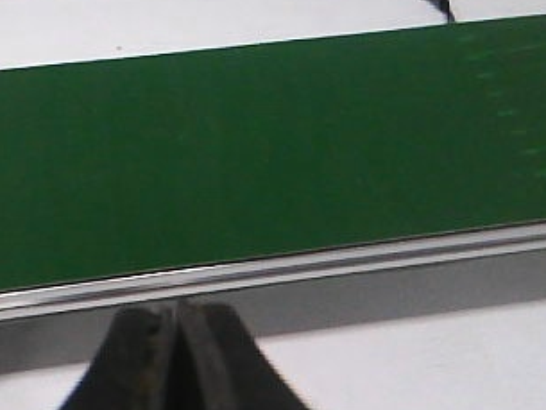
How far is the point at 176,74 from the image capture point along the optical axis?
48.2cm

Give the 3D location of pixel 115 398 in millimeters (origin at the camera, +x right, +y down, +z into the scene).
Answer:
(-17, 20, 92)

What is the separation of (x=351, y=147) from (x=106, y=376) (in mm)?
368

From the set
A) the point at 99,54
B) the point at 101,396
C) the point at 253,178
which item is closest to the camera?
the point at 101,396

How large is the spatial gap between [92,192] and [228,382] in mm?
339

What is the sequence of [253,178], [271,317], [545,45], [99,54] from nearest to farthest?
[253,178] < [271,317] < [545,45] < [99,54]

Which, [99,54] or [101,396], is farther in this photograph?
[99,54]

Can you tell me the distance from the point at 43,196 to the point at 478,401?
23.6 centimetres

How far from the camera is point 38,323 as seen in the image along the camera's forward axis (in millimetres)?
454

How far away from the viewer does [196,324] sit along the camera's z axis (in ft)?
0.366

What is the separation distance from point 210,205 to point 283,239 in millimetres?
40

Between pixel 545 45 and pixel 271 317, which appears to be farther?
pixel 545 45

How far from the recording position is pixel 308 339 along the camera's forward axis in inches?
18.34

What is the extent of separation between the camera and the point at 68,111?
1.501 feet

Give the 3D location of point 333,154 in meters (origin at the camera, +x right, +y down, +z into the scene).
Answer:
(0.031, -0.026, 0.453)

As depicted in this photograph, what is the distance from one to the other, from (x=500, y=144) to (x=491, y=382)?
12.0cm

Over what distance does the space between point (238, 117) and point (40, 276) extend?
0.140 m

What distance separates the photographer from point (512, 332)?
1.581 feet

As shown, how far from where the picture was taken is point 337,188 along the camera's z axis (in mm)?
439

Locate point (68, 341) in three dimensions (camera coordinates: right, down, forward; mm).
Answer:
(-106, 71, 451)

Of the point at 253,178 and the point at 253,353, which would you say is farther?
the point at 253,178

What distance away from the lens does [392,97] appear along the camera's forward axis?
484 mm

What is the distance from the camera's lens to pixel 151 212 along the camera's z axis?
0.420m
